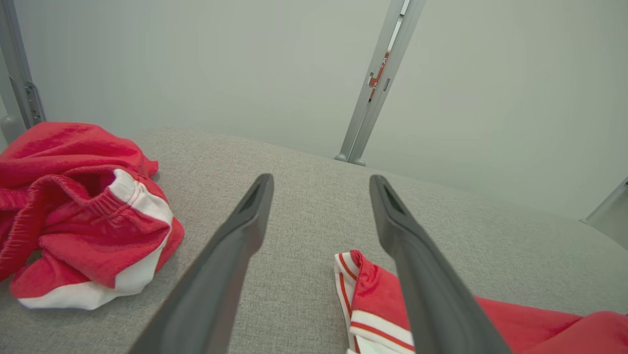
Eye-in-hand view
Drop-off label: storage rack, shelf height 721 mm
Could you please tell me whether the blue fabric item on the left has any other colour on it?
The fabric item on the left is actually red rather than blue, and it also has white parts.

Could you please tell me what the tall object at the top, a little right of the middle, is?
It is a grey metal post.

Which one's further back, the point at (x=478, y=218) or the point at (x=394, y=217)? Use a full sentence.
Of the point at (x=478, y=218) and the point at (x=394, y=217), the more distant from the viewpoint is the point at (x=478, y=218).

What is the distance between the camera and the point at (x=362, y=39)? Use a full sentence.
The camera depth at the point at (x=362, y=39) is 61.6 centimeters.

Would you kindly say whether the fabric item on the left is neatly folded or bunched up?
Bunched up

Tell me the distance from the viewpoint to the post located at (x=365, y=123). Use a full sentence.
The range from the camera to the post located at (x=365, y=123) is 73.2 centimeters.

How far is it from the point at (x=187, y=116) over to the post located at (x=365, y=123)? Use a full sentence.
The point at (x=187, y=116) and the post located at (x=365, y=123) are 55.0 centimeters apart.

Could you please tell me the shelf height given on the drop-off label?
721 mm

